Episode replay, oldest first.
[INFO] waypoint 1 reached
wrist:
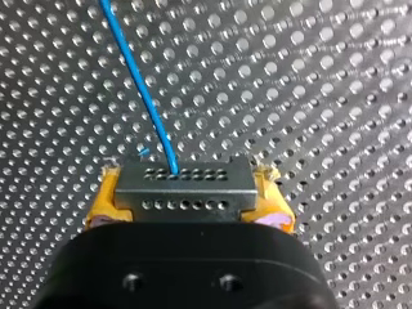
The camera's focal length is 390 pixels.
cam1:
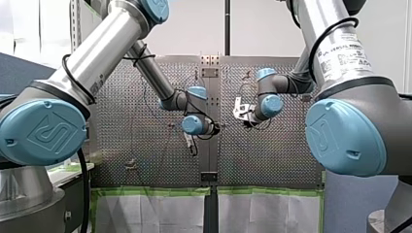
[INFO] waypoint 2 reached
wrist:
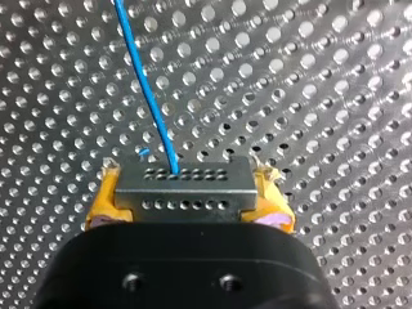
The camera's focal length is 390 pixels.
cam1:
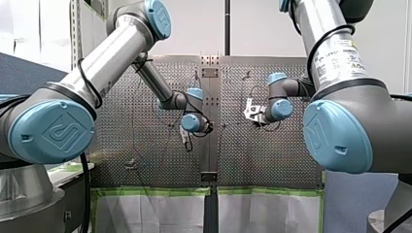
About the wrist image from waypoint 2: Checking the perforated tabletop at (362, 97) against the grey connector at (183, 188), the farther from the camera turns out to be the perforated tabletop.
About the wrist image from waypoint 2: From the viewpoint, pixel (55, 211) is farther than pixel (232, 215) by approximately 228 mm.
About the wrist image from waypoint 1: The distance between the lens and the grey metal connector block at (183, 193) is 115 mm.
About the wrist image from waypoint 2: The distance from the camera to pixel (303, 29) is 253 mm.
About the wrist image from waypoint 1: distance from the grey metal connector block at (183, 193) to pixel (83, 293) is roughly 50 mm
